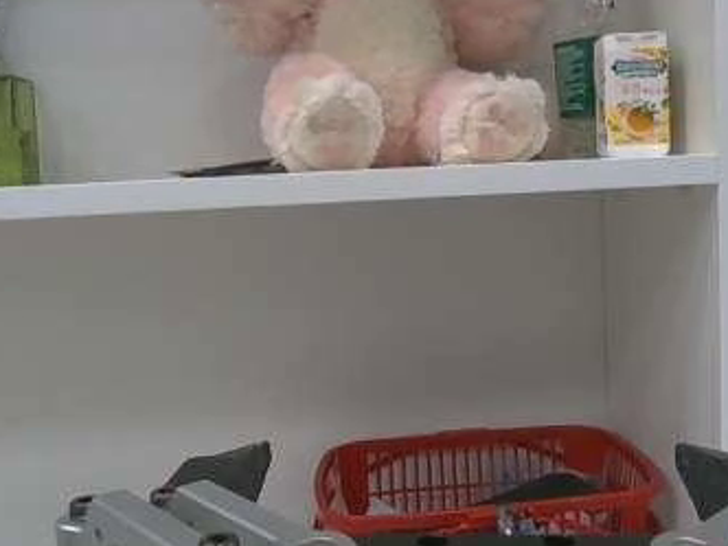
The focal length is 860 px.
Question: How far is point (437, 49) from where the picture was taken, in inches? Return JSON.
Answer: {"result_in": 23.9}

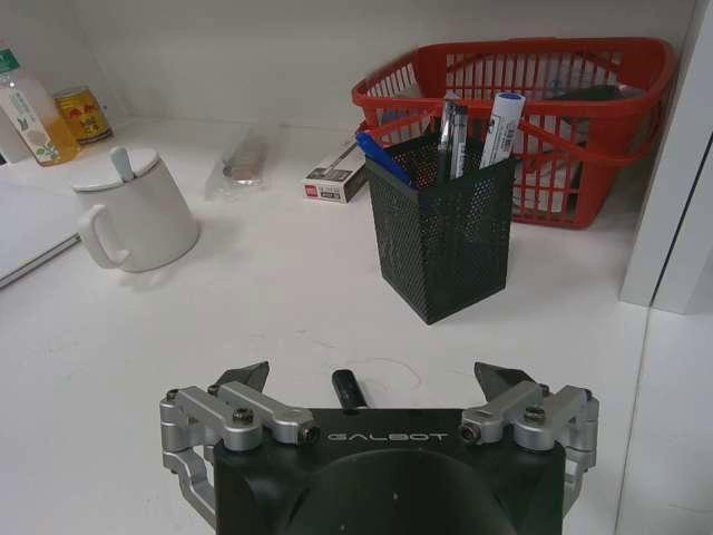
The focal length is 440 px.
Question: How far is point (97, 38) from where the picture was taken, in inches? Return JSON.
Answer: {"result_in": 32.1}

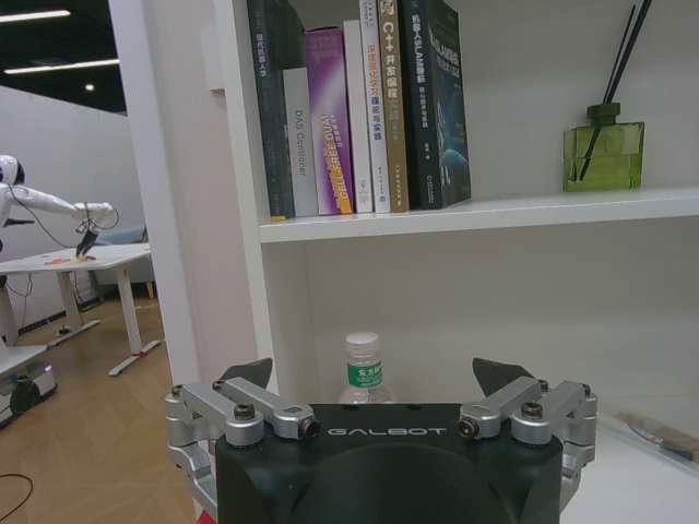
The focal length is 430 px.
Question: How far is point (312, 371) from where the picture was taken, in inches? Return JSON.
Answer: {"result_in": 27.5}

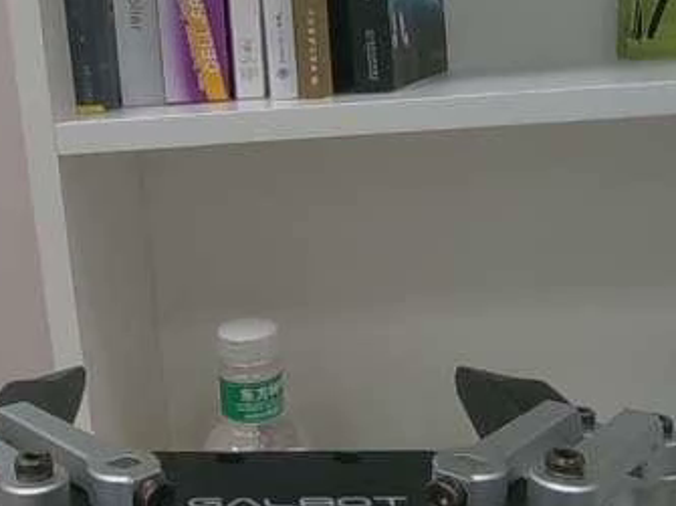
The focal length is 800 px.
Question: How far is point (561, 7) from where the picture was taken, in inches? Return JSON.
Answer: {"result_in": 25.9}

